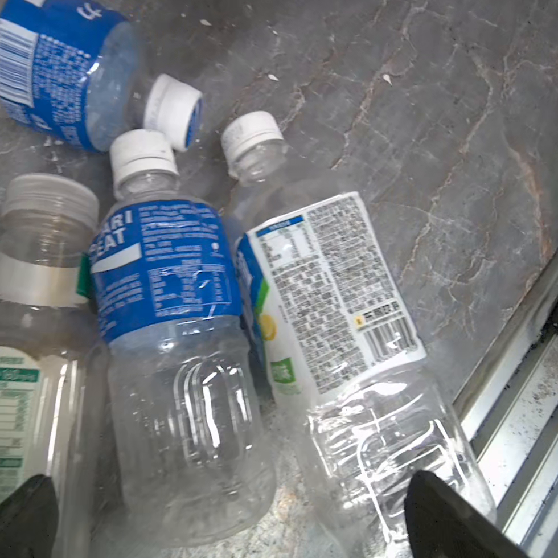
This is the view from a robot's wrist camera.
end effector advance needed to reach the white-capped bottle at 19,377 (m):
0.05
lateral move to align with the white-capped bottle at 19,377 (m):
left by 0.08
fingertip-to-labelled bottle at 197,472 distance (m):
0.05
